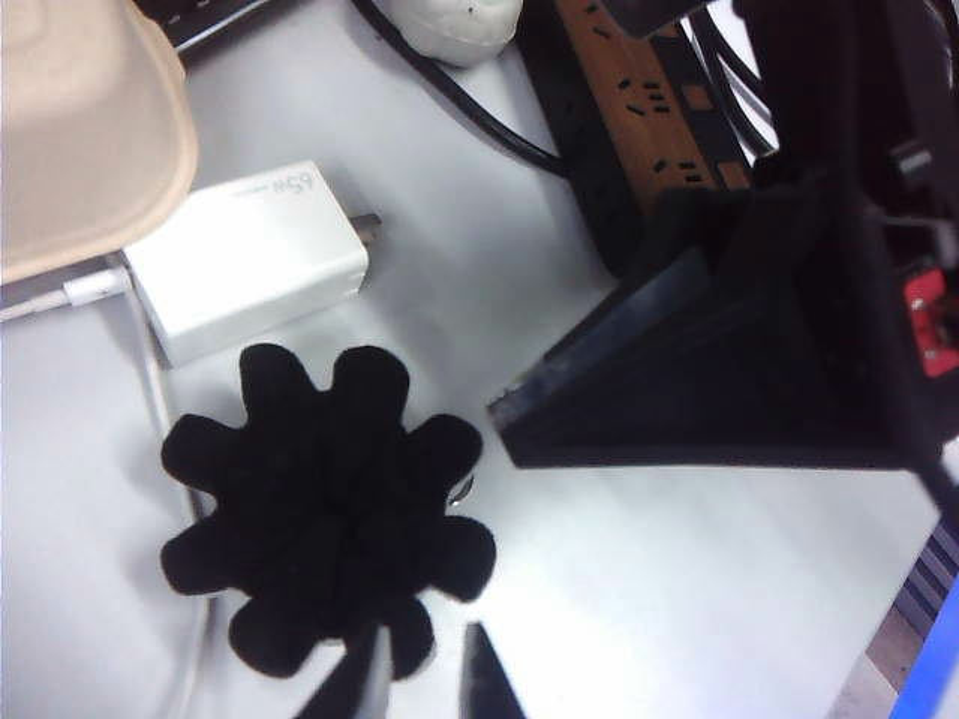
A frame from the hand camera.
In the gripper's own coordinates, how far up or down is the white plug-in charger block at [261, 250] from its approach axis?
up by 6 millimetres
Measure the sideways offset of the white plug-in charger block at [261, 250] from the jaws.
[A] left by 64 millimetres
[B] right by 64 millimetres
A
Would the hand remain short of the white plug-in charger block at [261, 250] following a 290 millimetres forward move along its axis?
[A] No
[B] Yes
A
